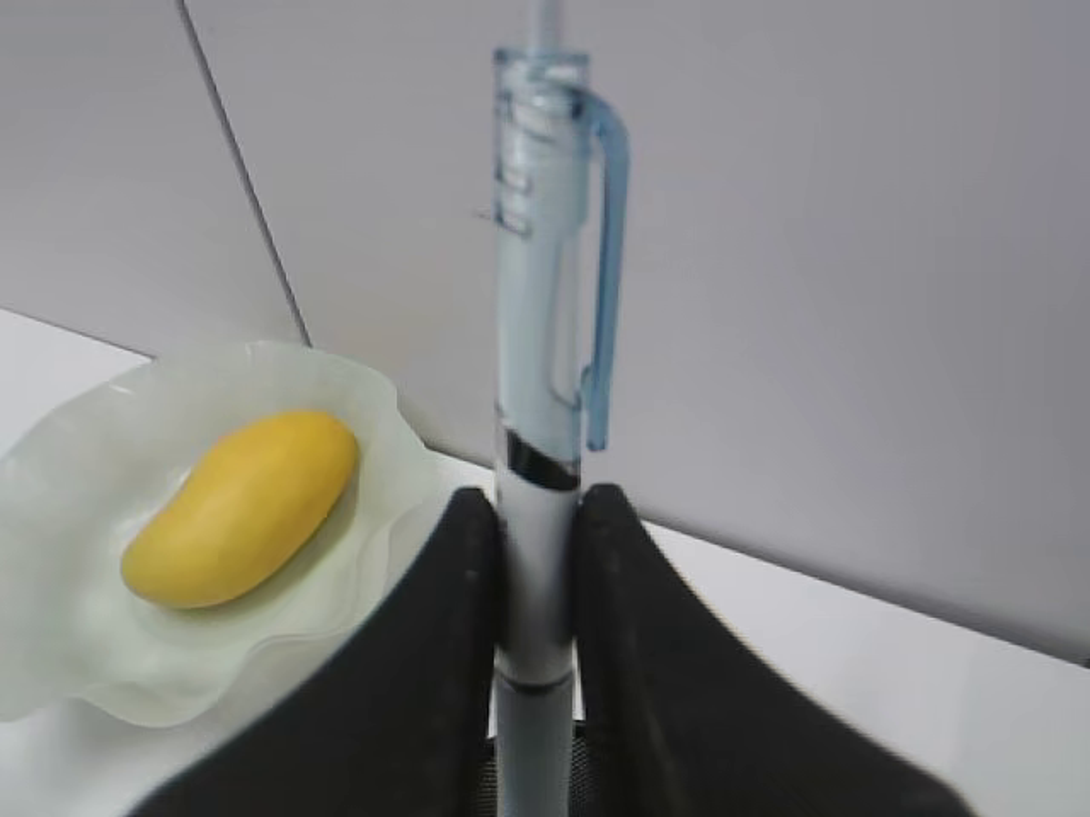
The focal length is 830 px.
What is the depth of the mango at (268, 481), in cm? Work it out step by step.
Actual size: about 11.8 cm
Edges: (166, 604), (324, 414)
Size in the image = sqrt((324 - 166)^2 + (604 - 414)^2) = 247 px
Depth = focal length * actual size / size in the image = 830 * 11.8 / 247 = 39.7 cm
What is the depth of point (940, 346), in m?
0.289
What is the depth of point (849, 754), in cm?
6.1
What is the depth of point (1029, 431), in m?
0.297
